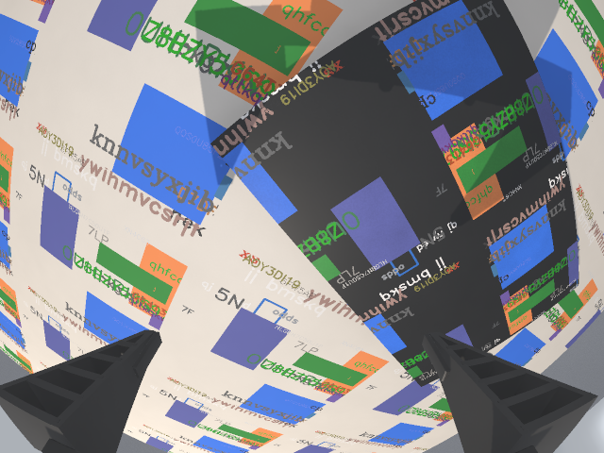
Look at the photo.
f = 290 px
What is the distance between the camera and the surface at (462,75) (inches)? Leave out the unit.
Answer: 3.9
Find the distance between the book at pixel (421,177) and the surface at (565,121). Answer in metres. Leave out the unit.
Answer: 0.109
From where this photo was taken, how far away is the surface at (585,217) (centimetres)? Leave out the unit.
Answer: 13.9
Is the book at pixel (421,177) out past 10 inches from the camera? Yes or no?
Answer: no
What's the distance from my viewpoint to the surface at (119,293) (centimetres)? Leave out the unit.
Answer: 17.1
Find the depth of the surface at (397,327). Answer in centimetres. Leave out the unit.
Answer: 15.8
